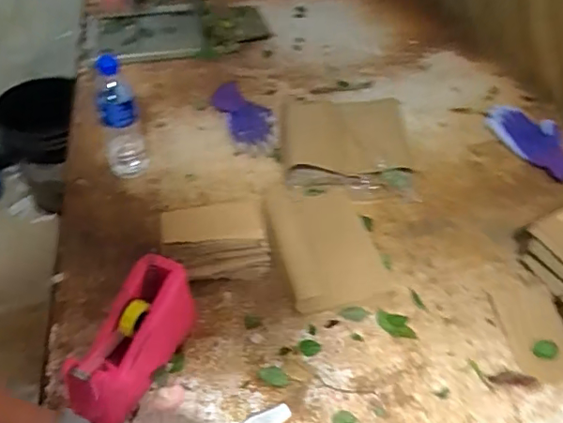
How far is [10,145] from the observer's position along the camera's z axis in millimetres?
1578

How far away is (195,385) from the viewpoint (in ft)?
2.138

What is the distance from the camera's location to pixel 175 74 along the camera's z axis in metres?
1.115

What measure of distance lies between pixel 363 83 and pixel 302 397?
724mm

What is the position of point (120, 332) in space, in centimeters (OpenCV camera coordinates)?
(-19.2, 14.4, 61.2)

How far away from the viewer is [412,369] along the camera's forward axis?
0.690m

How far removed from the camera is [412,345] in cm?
70.8

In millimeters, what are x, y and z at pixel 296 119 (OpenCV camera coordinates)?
(28, -179, 1031)

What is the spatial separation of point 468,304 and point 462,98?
0.547 metres

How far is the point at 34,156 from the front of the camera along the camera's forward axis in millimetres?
1555

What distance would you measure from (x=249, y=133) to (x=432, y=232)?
1.207ft

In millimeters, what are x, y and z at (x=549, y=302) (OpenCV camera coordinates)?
(370, 126, 735)

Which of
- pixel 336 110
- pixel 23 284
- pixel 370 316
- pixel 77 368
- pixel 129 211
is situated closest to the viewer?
pixel 77 368

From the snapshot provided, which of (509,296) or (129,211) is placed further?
(129,211)

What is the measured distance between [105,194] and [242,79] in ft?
1.303

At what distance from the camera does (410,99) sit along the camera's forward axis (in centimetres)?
113.4

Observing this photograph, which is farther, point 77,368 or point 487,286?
point 487,286

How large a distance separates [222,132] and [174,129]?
10.1 centimetres

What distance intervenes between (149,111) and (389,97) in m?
0.501

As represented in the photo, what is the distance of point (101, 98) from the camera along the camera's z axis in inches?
31.36

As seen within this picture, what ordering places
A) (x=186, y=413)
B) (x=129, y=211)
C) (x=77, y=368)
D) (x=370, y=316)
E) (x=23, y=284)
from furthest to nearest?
(x=23, y=284), (x=129, y=211), (x=370, y=316), (x=186, y=413), (x=77, y=368)

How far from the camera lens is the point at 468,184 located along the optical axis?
3.060ft

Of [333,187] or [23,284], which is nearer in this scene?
[333,187]
